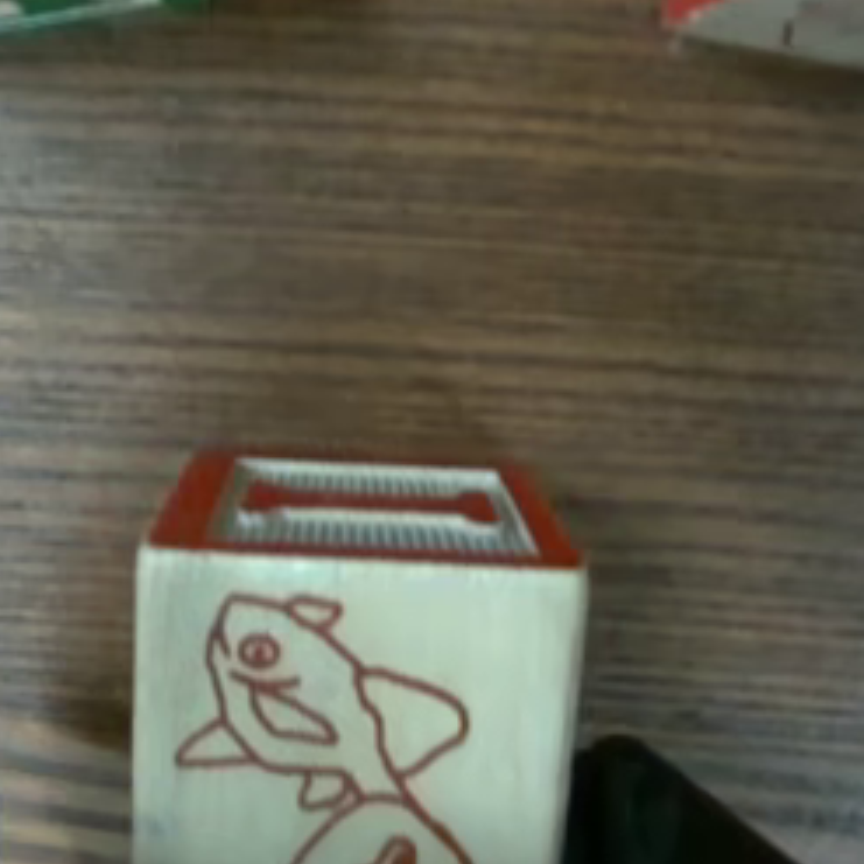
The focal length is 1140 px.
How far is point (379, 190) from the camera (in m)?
0.099
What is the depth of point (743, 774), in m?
0.107
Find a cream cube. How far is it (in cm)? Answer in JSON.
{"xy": [355, 585], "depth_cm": 7.9}
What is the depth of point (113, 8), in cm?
9.3
